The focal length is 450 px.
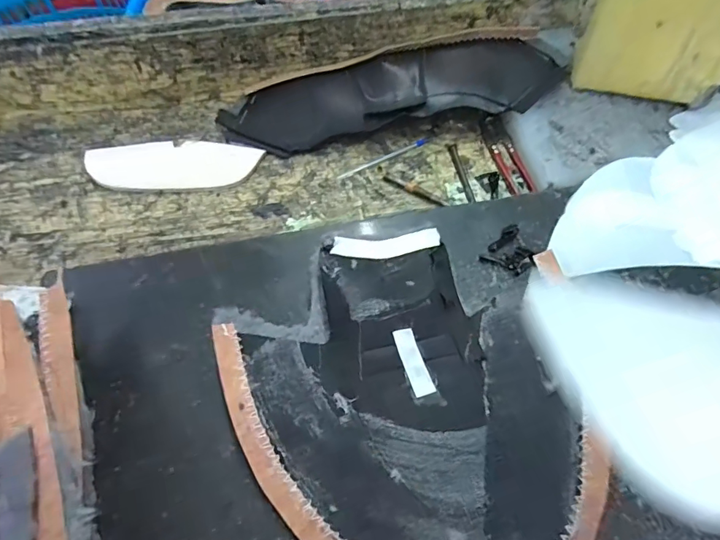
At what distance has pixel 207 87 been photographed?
48.1 centimetres

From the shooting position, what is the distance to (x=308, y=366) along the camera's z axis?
29.3cm

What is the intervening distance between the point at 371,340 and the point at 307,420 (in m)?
0.064

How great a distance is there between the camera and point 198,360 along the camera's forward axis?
0.308m

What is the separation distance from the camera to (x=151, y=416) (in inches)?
11.40

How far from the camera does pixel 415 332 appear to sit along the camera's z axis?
0.992 ft

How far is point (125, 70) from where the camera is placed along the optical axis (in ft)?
1.475

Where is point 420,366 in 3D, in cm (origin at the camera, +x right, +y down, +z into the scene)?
(3.9, 6.2, 29.2)

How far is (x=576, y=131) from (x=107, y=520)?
46.2 cm

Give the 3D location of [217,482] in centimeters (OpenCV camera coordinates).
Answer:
(-8.5, 12.6, 27.1)

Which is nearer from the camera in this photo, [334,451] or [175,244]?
[334,451]

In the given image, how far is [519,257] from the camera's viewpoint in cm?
34.3

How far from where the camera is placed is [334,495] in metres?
0.255

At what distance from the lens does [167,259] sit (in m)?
0.346

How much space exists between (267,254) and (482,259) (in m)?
0.167

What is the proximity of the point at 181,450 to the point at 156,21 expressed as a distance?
1.253 ft

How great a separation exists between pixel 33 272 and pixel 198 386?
0.200m

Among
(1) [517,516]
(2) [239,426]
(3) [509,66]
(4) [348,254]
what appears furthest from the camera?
(3) [509,66]

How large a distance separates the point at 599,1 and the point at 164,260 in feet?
1.368

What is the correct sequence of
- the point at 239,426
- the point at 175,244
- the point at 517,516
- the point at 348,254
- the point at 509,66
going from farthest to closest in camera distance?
the point at 509,66 > the point at 175,244 > the point at 348,254 > the point at 239,426 > the point at 517,516

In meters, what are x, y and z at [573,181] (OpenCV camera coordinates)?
(0.182, -0.075, 0.387)

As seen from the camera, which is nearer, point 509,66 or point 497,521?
point 497,521

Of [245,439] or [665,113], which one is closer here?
[245,439]
